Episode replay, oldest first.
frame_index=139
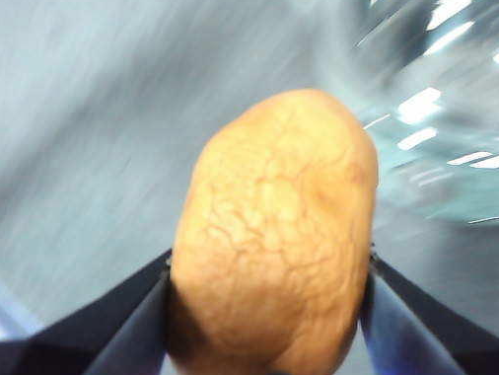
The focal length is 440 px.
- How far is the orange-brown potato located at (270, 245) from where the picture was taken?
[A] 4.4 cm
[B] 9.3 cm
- B
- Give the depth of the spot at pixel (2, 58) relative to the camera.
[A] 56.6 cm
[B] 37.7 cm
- A
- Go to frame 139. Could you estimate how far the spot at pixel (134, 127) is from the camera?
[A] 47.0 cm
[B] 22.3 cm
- A
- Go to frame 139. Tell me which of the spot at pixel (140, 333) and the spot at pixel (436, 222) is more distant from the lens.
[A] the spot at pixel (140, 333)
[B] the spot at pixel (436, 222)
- B
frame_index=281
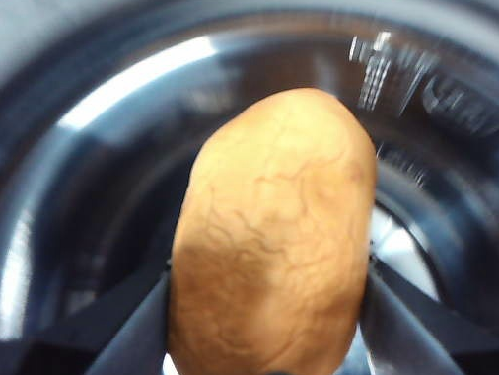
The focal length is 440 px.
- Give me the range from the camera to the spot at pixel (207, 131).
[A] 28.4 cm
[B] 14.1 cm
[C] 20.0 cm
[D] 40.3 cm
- C
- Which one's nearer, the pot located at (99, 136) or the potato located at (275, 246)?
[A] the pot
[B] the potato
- B
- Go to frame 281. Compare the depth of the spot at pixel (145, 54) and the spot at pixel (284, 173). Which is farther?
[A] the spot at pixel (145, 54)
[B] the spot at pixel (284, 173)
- A
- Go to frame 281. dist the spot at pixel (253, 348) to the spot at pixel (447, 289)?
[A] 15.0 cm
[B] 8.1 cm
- A
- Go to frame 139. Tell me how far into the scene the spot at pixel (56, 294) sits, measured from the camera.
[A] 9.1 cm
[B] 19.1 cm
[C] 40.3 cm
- C
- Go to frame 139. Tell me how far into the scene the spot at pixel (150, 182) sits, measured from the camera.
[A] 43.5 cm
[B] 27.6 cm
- A
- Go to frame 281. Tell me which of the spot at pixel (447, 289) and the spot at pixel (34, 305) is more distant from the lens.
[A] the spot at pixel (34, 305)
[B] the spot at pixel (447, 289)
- B
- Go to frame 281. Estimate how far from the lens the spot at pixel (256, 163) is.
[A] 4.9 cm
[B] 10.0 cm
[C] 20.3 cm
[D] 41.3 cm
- B
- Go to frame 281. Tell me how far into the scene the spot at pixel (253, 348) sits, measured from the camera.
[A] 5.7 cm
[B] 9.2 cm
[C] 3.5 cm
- B
